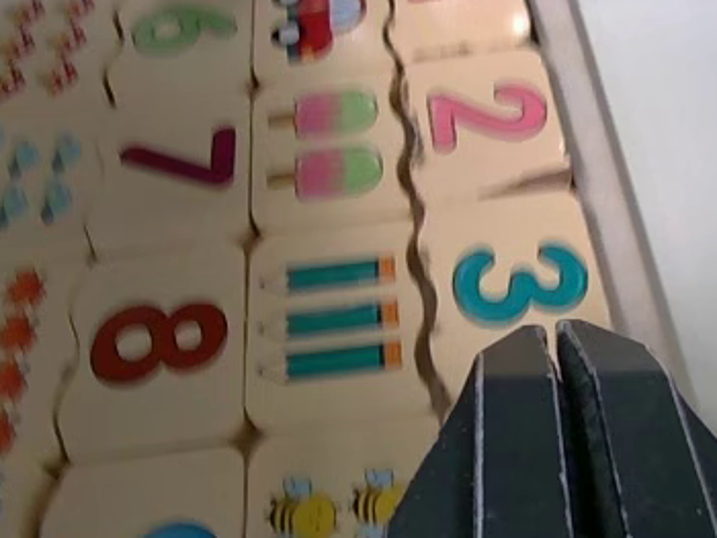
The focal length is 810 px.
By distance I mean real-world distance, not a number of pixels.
1. Tell me how far it is between point (369, 185) and point (132, 133). Answer in a sentence.
distance from point (369, 185) to point (132, 133) is roughly 5 cm
2. How much distance separates the camera from point (631, 152)? Answer in a sentence.
The z-distance from the camera to point (631, 152) is 14 cm.
3. Estimate the real-world distance between point (287, 285) and point (631, 152). Answer in a sentence.
The real-world distance between point (287, 285) and point (631, 152) is approximately 6 cm.
